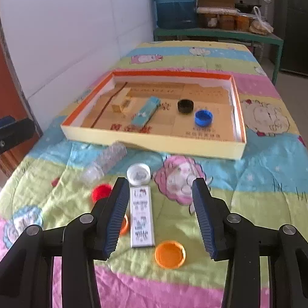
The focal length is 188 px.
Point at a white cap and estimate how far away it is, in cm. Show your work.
Pixel: (139, 172)
Edges: (126, 176), (150, 172)
Span in the image = √((150 − 126)² + (176 − 172)²) = 24 px
Real span ≈ 3.2 cm
Depth = focal length × real span / span in the image = 188 × 3.2 / 24 = 25.1 cm
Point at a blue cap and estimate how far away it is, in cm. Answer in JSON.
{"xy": [203, 118], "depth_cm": 32.7}
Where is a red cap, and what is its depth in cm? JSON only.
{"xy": [102, 191], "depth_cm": 22.6}
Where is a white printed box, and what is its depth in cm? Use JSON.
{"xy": [142, 216], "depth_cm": 19.4}
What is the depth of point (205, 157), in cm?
26.5
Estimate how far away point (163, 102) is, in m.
0.371
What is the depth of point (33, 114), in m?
0.317
